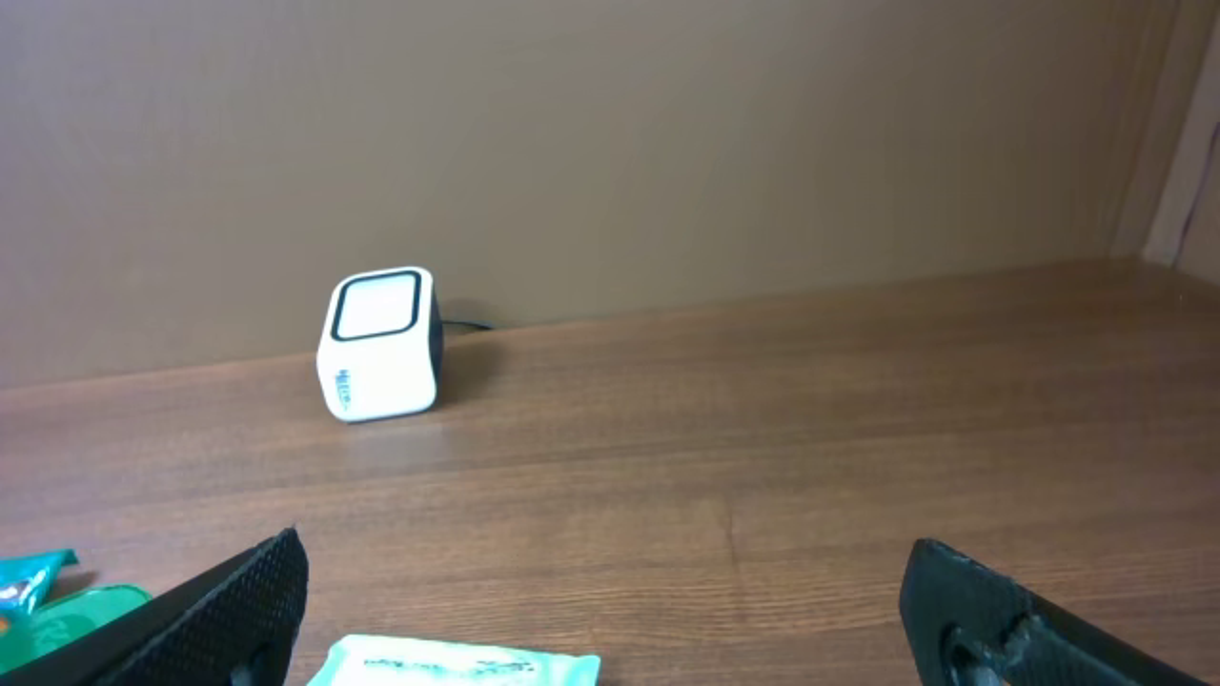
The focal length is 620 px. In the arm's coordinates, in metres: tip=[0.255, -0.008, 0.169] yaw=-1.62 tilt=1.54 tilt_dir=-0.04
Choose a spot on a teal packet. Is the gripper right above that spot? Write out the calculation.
Teal packet: pixel (363, 650)
Going straight down, the gripper lands: below the picture
Offset right in the picture ≈ -0.128 m
Offset up in the picture ≈ 0.113 m
Picture right, in the arm's axes = (cos(yaw), sin(yaw)) = (cos(-1.62), sin(-1.62)) = (-0.049, -0.999)
Picture up, in the arm's axes = (-sin(yaw), cos(yaw)) = (0.999, -0.049)
Move = offset right · picture right + offset up · picture up = -0.128 · (-0.049, -0.999) + 0.113 · (0.999, -0.049) = (0.119, 0.122) m
Target = tip + move = (0.255, -0.008) + (0.119, 0.122) = (0.374, 0.114) m
Length of the move = √(0.119² + 0.122²) = 0.170 m
Lined up (within 0.02 m)? 0.170 ≥ 0.02, so no
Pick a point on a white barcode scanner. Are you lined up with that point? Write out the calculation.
White barcode scanner: pixel (384, 336)
Going straight down, the gripper lands: below the picture
Offset right in the picture ≈ -0.196 m
Offset up in the picture ≈ 0.372 m
Picture right, in the arm's axes = (cos(yaw), sin(yaw)) = (cos(-1.62), sin(-1.62)) = (-0.049, -0.999)
Picture up, in the arm's axes = (-sin(yaw), cos(yaw)) = (0.999, -0.049)
Move = offset right · picture right + offset up · picture up = -0.196 · (-0.049, -0.999) + 0.372 · (0.999, -0.049) = (0.381, 0.178) m
Target = tip + move = (0.255, -0.008) + (0.381, 0.178) = (0.636, 0.170) m
Length of the move = √(0.381² + 0.178²) = 0.421 m
Lined up (within 0.02 m)? 0.421 ≥ 0.02, so no
